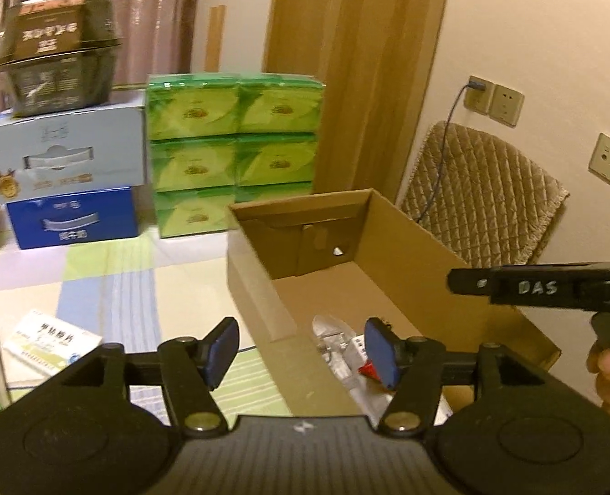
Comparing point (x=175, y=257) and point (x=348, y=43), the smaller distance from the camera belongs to point (x=175, y=257).
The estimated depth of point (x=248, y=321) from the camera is 15.1in.
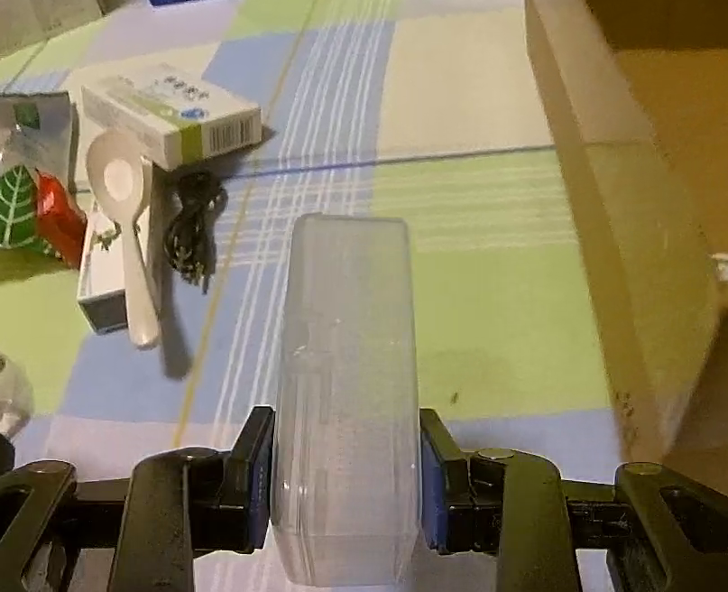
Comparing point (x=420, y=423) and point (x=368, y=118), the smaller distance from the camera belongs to point (x=420, y=423).
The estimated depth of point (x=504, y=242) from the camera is 13.2in.
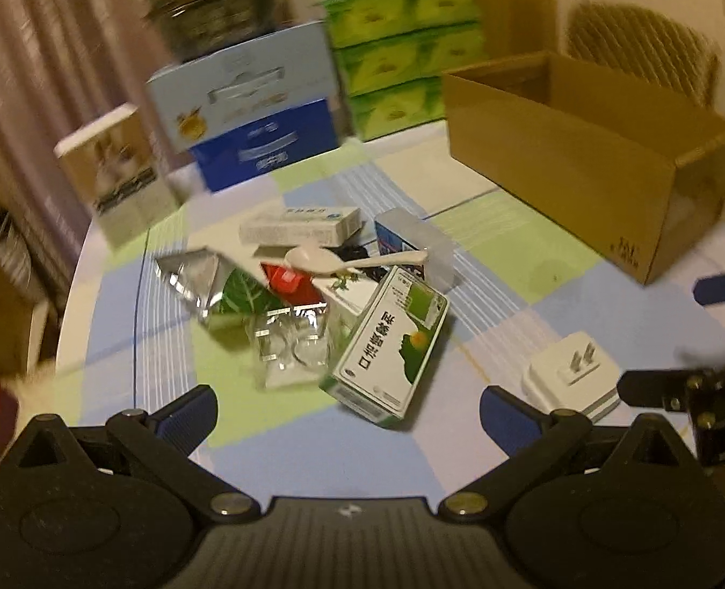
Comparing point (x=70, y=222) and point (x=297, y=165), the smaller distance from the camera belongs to point (x=297, y=165).
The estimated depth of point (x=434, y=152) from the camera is 22.2in.
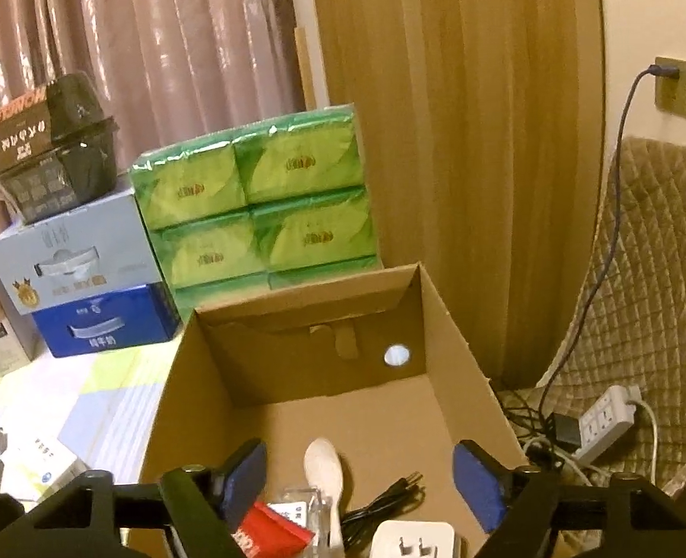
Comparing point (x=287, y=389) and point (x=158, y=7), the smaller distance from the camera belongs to point (x=287, y=389).
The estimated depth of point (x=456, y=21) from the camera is 23.8in.
